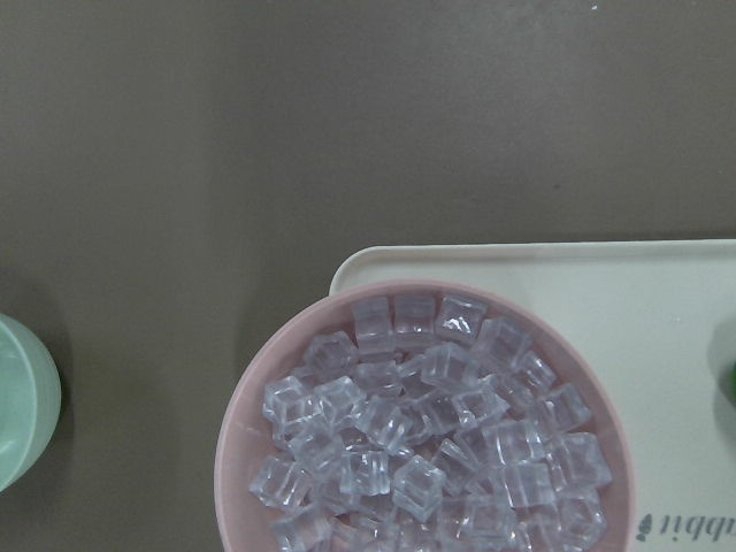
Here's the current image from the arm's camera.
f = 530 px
Operator: Camera distance of point (633,73)?
Options: 1.562 metres | 0.735 metres | 0.346 metres
Robot: 0.346 metres
Operator: I need the actual distance from point (136,365) to point (291,36), not the on-screen one.
Options: 0.493 metres | 0.261 metres | 1.757 metres | 0.931 metres
Robot: 0.261 metres
Operator: Could you estimate how far point (666,24) is from the camera?
Options: 0.660 metres | 0.345 metres
Robot: 0.345 metres
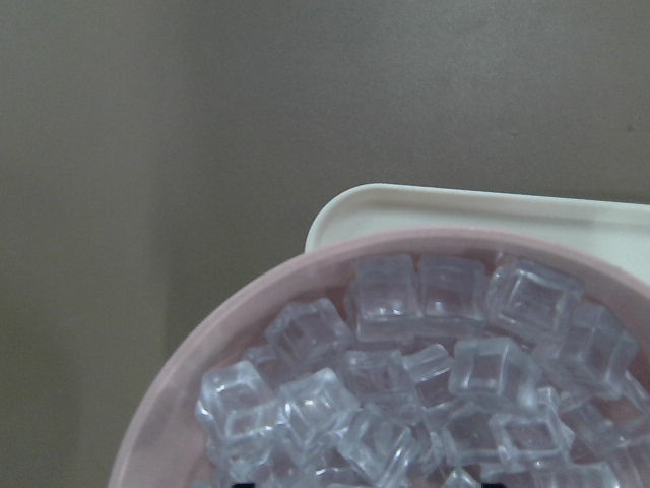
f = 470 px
Operator: Camera distance of point (78,438)?
Options: 0.115 metres | 0.246 metres
Robot: 0.246 metres
Operator: I need the actual distance from point (330,108) to point (78,438), not the on-screen one.
Options: 0.217 metres | 0.105 metres
Robot: 0.217 metres
Operator: Could you estimate how far point (86,292) is from the camera?
Options: 0.131 metres | 0.069 metres | 0.250 metres
Robot: 0.250 metres
